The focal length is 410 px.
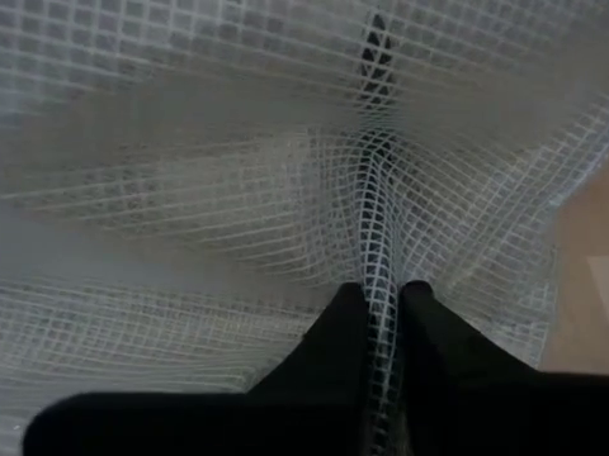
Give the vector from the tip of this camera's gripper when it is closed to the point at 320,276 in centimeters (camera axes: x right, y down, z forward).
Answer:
(-1.2, -0.6, 1.2)

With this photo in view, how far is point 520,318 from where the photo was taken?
0.11 metres

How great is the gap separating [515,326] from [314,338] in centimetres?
7.0

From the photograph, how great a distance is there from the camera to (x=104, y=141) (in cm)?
11.6

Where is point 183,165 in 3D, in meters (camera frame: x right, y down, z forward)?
(-0.034, -0.018, 0.119)

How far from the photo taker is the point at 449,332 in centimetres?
7.3

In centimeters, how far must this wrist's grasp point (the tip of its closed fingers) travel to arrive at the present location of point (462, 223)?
3.7

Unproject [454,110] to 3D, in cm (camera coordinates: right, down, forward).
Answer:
(4.3, -3.3, 11.4)

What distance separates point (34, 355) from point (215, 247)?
2.39 inches

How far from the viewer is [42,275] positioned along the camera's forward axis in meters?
0.13

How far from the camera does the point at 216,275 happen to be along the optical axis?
12.6cm

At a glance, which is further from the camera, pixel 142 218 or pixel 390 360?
pixel 142 218

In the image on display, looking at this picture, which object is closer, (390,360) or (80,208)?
(390,360)

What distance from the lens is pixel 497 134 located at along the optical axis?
0.12 m

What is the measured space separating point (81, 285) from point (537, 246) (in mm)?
137

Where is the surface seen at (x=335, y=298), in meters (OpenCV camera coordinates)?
(0.007, 0.016, 0.092)

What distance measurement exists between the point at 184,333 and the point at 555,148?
12.5cm

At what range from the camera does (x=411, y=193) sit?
0.385 feet

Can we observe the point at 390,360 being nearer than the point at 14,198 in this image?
Yes

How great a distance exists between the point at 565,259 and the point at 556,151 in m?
0.03

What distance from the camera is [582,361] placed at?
9.8cm

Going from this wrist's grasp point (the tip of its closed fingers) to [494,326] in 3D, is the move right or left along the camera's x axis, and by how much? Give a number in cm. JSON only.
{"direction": "right", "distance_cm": 3.6}

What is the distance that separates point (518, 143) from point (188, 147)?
98mm

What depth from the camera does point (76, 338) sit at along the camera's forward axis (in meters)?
0.12
